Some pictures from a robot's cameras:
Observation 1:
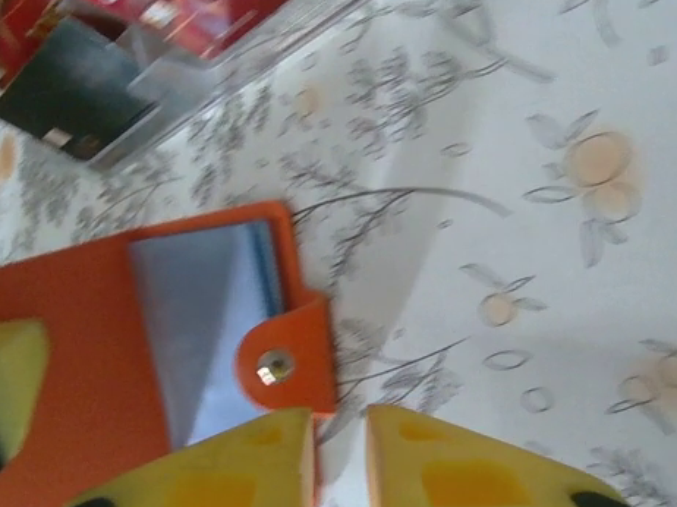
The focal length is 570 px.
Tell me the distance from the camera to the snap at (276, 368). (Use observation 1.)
It's 16.8 cm away.
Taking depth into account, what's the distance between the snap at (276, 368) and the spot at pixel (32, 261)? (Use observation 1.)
8.9 cm
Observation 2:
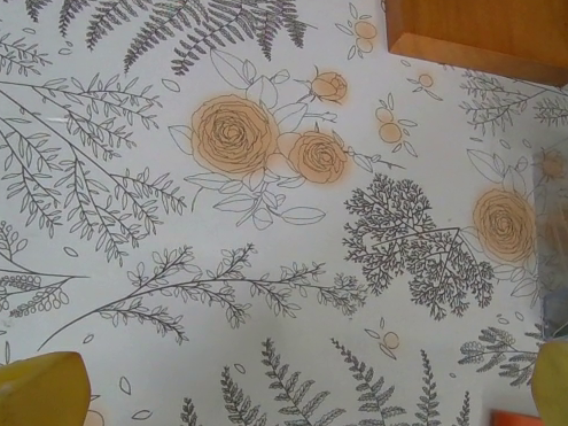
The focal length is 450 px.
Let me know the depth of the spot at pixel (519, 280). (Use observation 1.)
Close to 13.8 cm.
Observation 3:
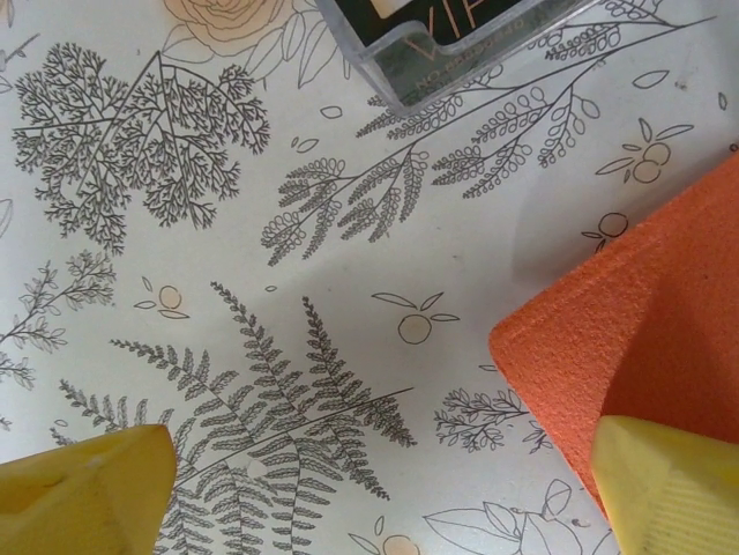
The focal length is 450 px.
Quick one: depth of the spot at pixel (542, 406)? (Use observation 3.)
10.3 cm or so.
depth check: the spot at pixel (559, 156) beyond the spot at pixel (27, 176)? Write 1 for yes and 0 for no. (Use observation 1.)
0
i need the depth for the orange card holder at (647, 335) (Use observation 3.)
The depth is 9.3 cm.
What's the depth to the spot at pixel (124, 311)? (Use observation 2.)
Roughly 17.5 cm.
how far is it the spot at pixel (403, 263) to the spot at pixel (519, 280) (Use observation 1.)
approx 3.4 cm
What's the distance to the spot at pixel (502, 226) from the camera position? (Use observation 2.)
Roughly 23.0 cm from the viewpoint.
